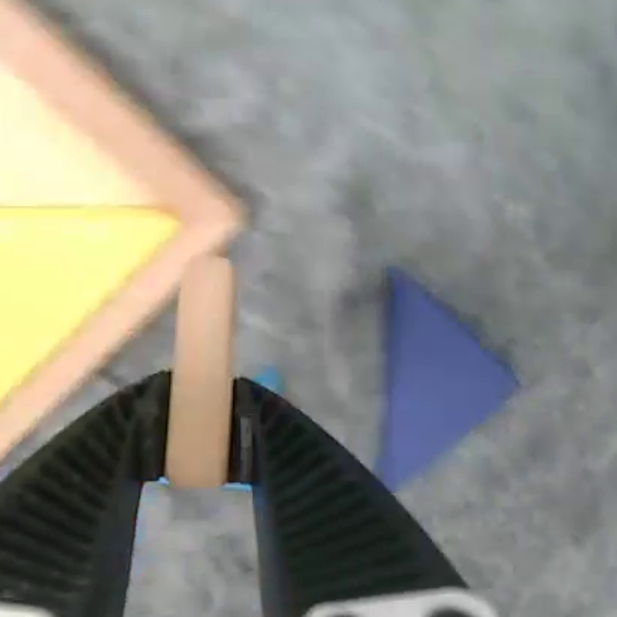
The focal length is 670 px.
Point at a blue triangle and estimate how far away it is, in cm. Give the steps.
Pixel: (445, 383)
Edges: (386, 378), (516, 386)
Size in the image = √((516 − 386)² + (386 − 378)²) = 130 px
Actual size ≈ 3.3 cm
Depth = focal length × actual size ÷ size in the image = 670 × 3.3 ÷ 130 = 17.0 cm
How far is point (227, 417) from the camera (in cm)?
11.8
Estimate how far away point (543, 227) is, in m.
0.16
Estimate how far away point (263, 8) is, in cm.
14.0
